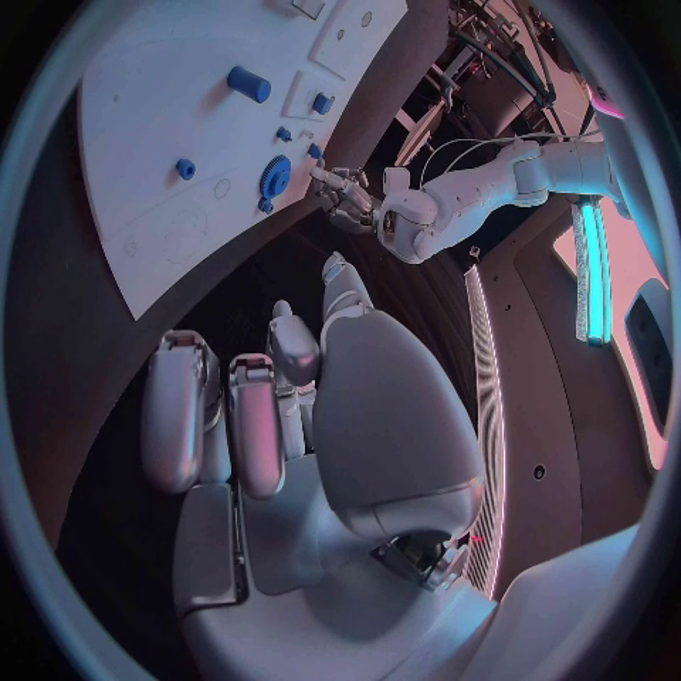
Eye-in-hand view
Estimate depth: point x=284, y=223. Answer in cm.
=> Approximately 44.3 centimetres
Estimate depth: the gear at x=274, y=178. Answer in cm.
=> Approximately 23.7 centimetres
Estimate depth: point x=185, y=223. Answer in cm.
=> Approximately 15.7 centimetres
Estimate depth: point x=471, y=305. Answer in cm.
=> Approximately 208.7 centimetres
Estimate depth: point x=497, y=318. Answer in cm.
=> Approximately 167.9 centimetres
Estimate depth: point x=273, y=155. Answer in cm.
=> Approximately 21.5 centimetres
Let me know the depth of point x=172, y=254. Answer in cm.
=> Approximately 16.5 centimetres
Depth reading at point x=243, y=257? Answer in cm.
=> Approximately 36.7 centimetres
